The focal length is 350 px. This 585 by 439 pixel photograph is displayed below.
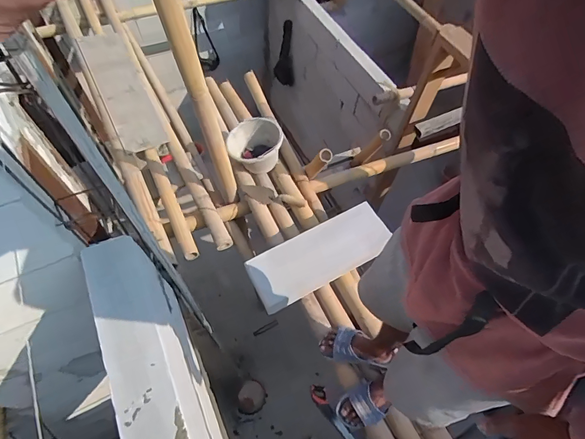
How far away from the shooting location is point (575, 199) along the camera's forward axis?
0.714 ft

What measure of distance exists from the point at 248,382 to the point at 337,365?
1.585m

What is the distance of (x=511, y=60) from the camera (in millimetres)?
202

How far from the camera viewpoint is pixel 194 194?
1528 mm

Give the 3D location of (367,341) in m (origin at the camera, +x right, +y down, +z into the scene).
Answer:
(0.246, 0.400, 1.160)

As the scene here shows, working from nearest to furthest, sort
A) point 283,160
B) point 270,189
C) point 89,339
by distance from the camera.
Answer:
point 89,339 → point 270,189 → point 283,160

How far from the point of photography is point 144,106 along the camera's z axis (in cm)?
168.1

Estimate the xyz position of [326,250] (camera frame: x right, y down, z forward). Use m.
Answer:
(0.128, 0.115, 1.311)

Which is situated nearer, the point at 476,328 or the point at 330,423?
the point at 476,328

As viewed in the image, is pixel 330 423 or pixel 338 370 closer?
pixel 338 370

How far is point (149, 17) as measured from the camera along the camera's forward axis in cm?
216.4

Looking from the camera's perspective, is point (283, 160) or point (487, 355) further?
point (283, 160)

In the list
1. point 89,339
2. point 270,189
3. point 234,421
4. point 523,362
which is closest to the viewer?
point 523,362

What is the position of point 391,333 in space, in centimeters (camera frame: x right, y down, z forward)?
(28.9, 33.3, 102.9)

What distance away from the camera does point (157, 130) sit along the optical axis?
1634 millimetres

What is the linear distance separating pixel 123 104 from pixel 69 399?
126.3 cm

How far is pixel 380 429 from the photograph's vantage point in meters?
1.127

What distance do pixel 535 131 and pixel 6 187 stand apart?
0.659 meters

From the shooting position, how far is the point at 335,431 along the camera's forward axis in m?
2.446

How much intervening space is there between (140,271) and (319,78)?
198.5 centimetres

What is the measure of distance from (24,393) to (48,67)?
179.4cm

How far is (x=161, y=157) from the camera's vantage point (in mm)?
1613

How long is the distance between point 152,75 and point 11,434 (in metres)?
1.748
